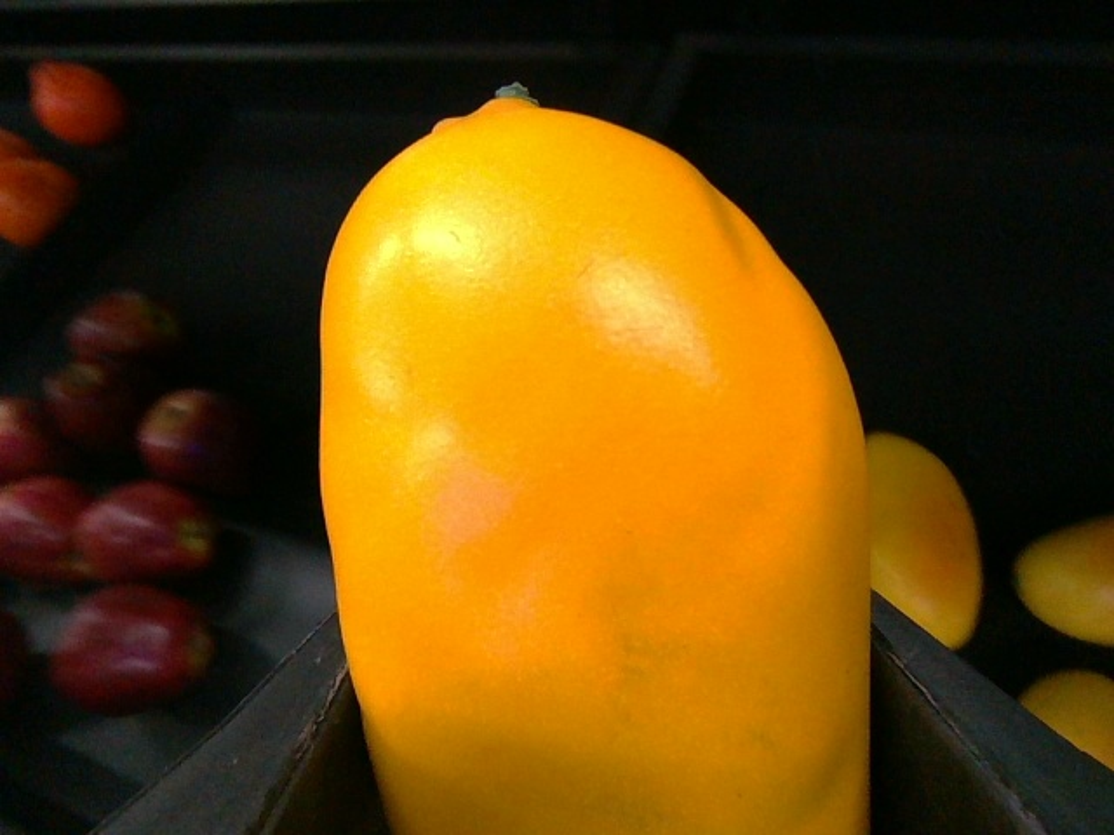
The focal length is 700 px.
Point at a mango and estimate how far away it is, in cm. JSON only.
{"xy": [592, 505], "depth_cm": 6.2}
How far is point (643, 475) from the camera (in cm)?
6.2
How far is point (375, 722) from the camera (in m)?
0.069
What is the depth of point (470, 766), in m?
0.063
